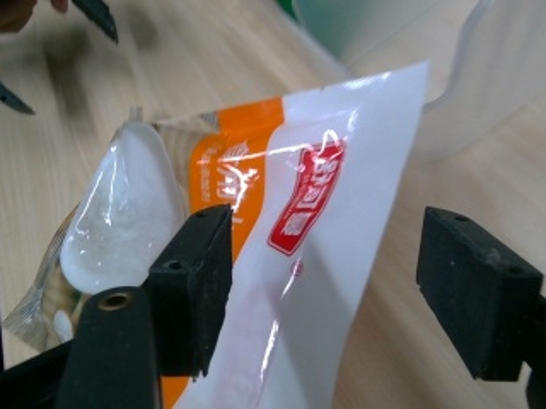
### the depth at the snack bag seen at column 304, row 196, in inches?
5.6 inches

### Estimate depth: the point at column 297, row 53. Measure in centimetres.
23.5 centimetres

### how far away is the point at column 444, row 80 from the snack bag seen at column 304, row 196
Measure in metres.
0.106 metres

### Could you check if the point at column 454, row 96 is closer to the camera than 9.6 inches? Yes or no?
yes

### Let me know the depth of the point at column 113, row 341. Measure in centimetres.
5.7 centimetres

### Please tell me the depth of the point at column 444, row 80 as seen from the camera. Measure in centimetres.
18.5 centimetres

